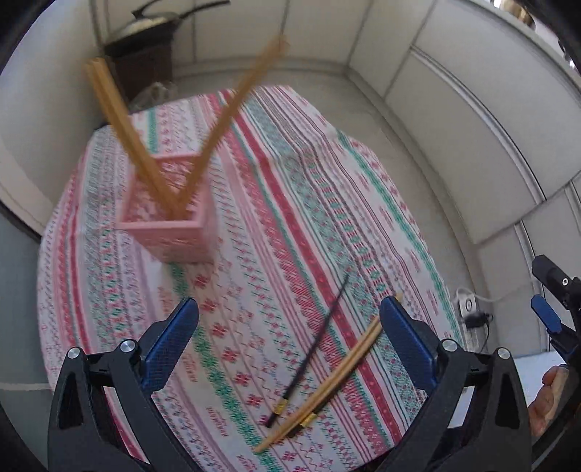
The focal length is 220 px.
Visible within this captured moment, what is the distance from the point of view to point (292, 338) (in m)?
0.23

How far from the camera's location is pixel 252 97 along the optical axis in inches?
14.59

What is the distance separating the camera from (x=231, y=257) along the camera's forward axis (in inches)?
9.85

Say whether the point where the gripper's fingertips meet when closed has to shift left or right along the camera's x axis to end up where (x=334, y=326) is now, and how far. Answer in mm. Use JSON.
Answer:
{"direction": "right", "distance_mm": 51}

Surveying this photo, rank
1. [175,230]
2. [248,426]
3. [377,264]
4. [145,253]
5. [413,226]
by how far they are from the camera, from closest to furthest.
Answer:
[175,230] < [248,426] < [145,253] < [377,264] < [413,226]

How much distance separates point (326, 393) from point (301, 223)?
0.691ft

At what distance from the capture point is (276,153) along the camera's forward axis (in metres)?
0.31

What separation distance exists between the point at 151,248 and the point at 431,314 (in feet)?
1.17

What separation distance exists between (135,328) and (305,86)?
109.5cm

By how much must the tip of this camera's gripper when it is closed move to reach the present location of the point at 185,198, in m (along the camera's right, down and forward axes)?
(-0.094, -0.069, 0.053)

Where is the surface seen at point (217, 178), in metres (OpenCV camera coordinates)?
(-0.098, -0.080, 0.283)

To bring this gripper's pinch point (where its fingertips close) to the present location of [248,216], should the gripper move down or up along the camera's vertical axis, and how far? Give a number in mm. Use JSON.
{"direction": "up", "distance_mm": 61}

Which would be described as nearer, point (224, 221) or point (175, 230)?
point (175, 230)

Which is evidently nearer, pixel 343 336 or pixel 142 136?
pixel 343 336

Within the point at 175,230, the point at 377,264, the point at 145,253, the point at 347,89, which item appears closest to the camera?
the point at 175,230

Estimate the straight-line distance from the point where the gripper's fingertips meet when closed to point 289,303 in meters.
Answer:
0.12

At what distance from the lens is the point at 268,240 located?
266 mm

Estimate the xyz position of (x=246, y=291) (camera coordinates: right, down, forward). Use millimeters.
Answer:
(-49, 59, 238)

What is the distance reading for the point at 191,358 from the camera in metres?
0.20

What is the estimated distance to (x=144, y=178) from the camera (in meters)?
0.16

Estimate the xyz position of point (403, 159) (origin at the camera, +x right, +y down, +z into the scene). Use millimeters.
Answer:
(457, -316, 788)

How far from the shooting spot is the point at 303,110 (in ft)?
1.24

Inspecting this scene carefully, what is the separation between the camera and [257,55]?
80.9cm

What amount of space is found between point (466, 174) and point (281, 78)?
0.91m

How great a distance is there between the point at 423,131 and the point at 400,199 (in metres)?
0.57

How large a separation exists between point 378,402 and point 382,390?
17 millimetres

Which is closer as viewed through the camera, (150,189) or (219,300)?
(150,189)
